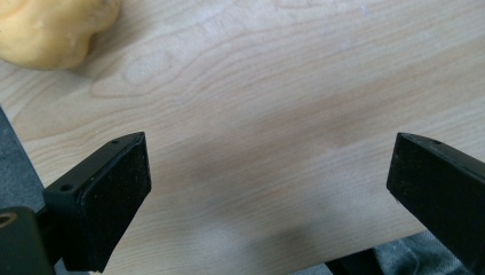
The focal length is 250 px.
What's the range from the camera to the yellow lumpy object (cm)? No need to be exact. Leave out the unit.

9

